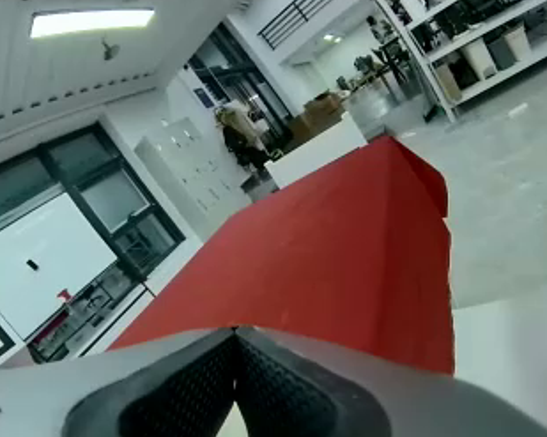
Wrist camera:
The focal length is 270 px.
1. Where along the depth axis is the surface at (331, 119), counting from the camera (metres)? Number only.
5.26
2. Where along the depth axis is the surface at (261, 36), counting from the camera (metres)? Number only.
4.85
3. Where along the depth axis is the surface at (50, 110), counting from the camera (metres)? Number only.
2.19
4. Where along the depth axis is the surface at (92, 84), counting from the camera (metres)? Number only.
2.54
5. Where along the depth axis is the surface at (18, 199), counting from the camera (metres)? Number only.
2.09
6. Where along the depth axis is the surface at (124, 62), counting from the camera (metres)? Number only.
2.63
